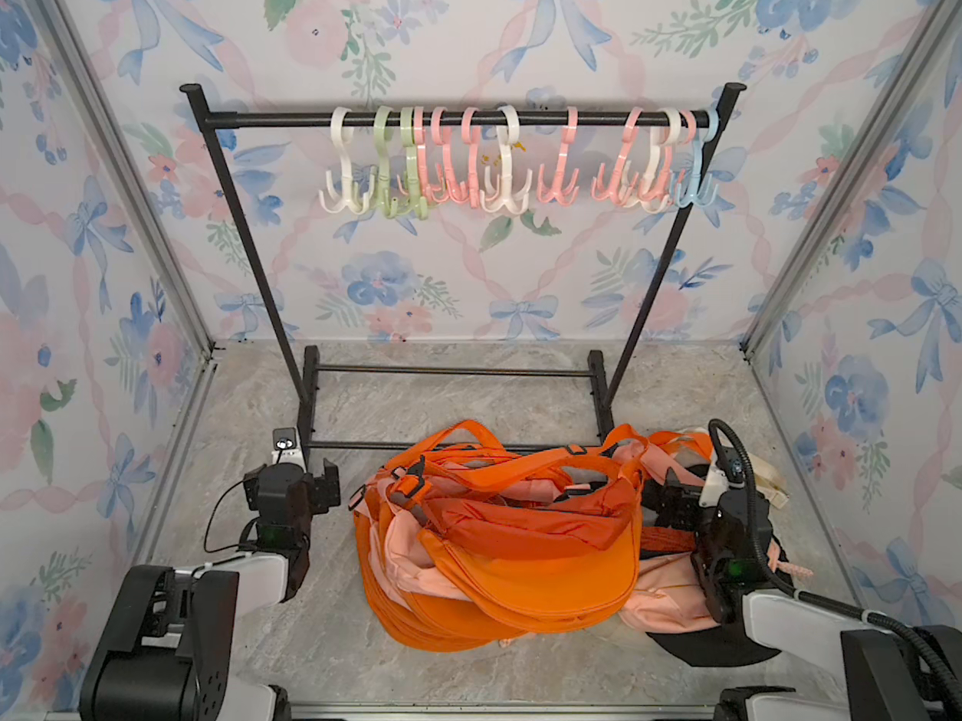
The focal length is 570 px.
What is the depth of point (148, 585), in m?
0.483
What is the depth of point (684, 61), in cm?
84.5
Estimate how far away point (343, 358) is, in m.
1.215
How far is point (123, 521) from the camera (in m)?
0.976
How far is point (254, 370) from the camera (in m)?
1.196
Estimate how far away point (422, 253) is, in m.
1.107
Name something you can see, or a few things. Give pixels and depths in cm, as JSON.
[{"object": "orange sling bag", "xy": [411, 626], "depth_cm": 83.2}, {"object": "white plastic hook left end", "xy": [353, 196], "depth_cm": 73.5}, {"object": "white plastic hook", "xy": [507, 122], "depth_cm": 66.5}, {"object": "green plastic hook", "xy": [384, 119], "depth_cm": 66.5}, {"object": "black metal garment rack", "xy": [345, 400], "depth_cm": 113.9}]
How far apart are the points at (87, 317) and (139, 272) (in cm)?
20.8
